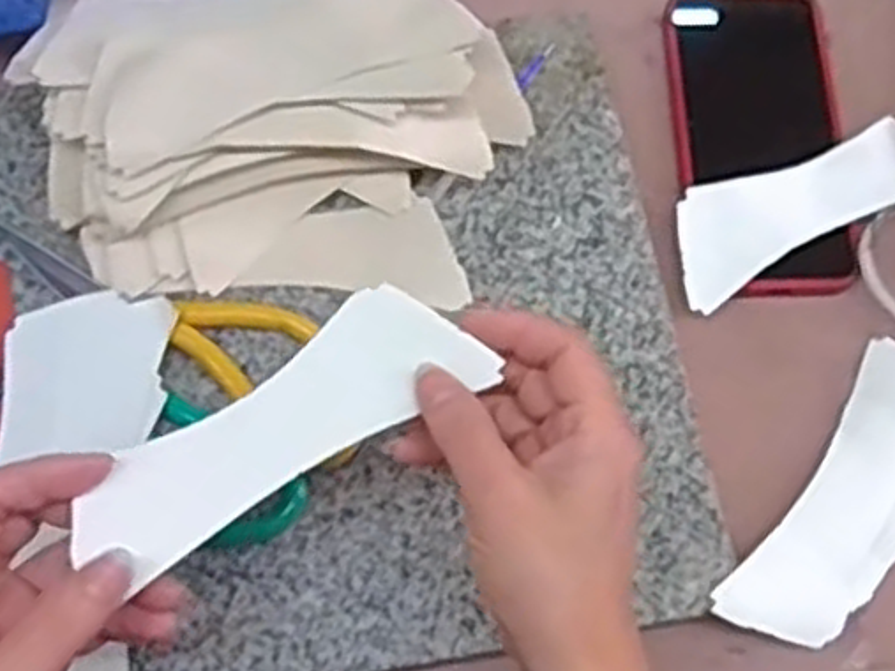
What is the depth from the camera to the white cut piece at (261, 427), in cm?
40.7
